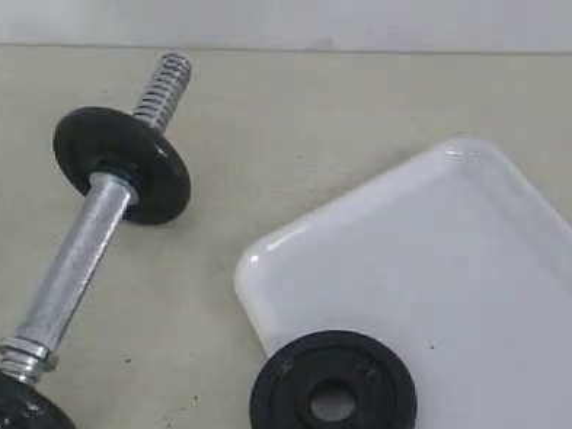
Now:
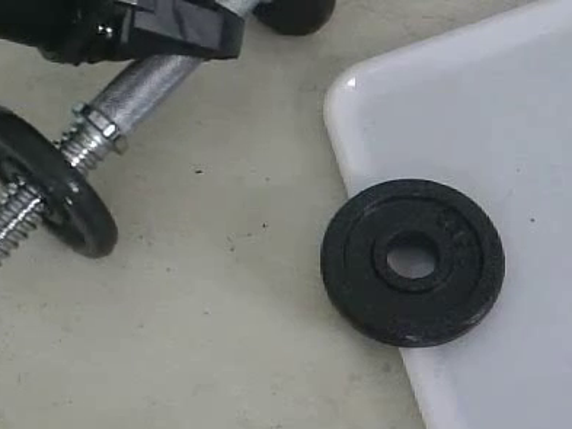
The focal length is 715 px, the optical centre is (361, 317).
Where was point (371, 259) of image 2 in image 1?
[297, 411]
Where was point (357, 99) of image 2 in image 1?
[261, 270]
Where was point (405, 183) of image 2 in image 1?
[316, 336]
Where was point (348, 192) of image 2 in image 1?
[266, 354]
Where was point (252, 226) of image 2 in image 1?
[184, 400]
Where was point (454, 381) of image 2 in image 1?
out of view
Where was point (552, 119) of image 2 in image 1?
[433, 258]
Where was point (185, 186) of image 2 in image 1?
[116, 376]
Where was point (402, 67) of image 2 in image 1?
[296, 237]
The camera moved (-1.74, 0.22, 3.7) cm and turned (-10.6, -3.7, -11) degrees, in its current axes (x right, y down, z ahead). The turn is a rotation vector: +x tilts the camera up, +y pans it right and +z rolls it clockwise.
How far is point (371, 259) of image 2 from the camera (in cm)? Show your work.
Match in image 1: (297, 411)
Lens distortion: small
Without the rotation = (297, 411) rotated by (10.6, 3.7, 11) degrees = (339, 269)
Parallax in x = 339 − 371 = -32 px
Pixels from centre = 339 − 361 = -22 px
Depth = (focal length × move right − pixels from centre × move ahead) / parallax = (715 × (-1.74) − (-22) × 3.7) / (-32) = (-1244.1 − (-81.4)) / (-32) = -1162.7 / (-32) = 36.3 cm
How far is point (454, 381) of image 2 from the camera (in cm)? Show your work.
Match in image 1: out of view, so can't triangulate
Estimated depth ≈ 35.2 cm
